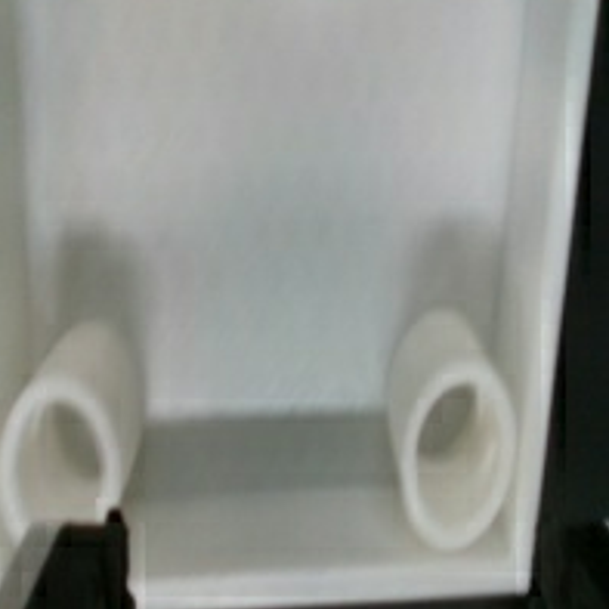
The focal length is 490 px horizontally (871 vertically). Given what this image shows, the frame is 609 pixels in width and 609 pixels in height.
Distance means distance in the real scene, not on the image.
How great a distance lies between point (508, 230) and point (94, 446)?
5.58 inches

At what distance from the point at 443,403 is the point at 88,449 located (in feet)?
0.39

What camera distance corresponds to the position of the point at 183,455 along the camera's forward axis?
0.17m

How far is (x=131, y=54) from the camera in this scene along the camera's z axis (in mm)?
145

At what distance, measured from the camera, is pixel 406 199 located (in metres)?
0.16

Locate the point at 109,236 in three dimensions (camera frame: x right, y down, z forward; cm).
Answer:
(-6.1, -1.2, 15.3)

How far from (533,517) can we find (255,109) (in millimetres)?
110

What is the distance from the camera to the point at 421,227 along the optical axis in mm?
160

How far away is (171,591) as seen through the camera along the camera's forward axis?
5.52 inches

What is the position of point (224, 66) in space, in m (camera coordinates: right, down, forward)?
(-0.024, -0.041, 0.148)

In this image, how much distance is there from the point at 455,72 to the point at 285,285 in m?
0.07

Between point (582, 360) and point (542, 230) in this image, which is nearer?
point (542, 230)

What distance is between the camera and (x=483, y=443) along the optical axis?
0.514 ft

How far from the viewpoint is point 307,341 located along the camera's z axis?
6.45 inches

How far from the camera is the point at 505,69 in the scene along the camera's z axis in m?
0.15

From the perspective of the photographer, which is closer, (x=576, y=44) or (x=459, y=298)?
(x=576, y=44)

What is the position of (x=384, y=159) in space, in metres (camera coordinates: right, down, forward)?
(0.026, -0.026, 0.156)

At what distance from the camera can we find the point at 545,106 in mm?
144

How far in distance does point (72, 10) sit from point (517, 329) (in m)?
0.14

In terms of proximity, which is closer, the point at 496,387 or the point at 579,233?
the point at 496,387

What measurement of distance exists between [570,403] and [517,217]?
0.05 meters
